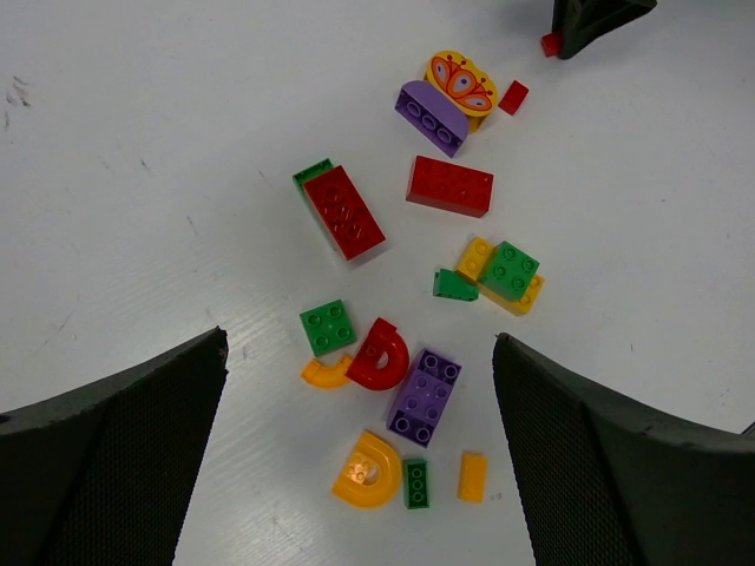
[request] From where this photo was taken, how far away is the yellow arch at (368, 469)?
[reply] 12.8 inches
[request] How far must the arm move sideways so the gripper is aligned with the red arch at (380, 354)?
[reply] right: 0.3 inches
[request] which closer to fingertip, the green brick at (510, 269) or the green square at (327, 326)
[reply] the green square
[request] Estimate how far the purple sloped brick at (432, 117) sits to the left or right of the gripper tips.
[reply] right: 1.8 inches
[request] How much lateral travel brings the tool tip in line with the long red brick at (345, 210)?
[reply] left: 0.7 inches
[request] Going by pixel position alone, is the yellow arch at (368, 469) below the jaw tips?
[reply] yes
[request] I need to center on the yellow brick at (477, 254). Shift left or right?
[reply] right
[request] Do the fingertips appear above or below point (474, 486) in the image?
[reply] above
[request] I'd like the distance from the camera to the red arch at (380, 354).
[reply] 13.1 inches
